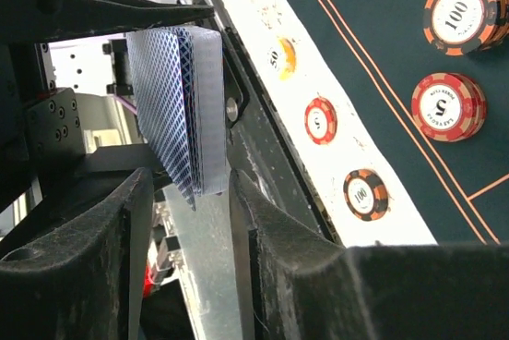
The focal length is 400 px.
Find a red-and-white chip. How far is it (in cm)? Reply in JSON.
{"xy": [320, 112], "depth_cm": 34.8}
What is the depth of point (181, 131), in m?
0.153
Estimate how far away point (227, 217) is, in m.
0.588
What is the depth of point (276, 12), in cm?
40.2
